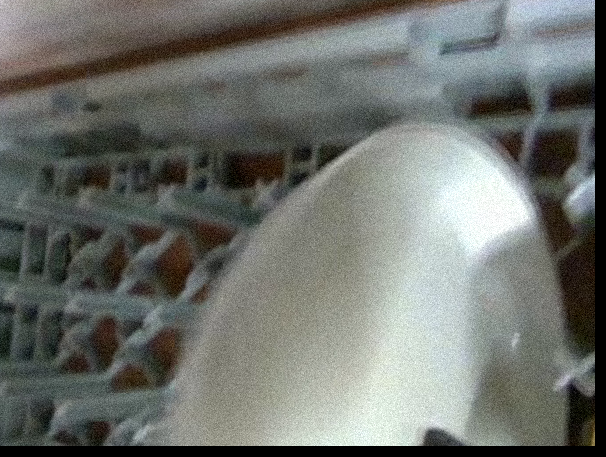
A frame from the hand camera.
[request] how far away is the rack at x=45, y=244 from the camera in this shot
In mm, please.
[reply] ~397 mm
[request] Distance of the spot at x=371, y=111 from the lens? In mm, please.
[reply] ~269 mm
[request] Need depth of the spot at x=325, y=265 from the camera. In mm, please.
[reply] ~132 mm
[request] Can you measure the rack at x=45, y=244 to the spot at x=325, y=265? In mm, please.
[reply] ~326 mm
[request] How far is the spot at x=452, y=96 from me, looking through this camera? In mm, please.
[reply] ~252 mm
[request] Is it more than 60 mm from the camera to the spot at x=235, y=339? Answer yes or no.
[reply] yes
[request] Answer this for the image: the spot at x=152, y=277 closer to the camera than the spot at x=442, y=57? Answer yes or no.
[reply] no
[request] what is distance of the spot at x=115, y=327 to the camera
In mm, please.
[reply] ~358 mm
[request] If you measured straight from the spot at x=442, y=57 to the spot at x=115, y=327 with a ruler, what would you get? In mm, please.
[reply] ~251 mm
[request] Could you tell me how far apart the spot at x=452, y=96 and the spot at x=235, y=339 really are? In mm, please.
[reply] ~175 mm
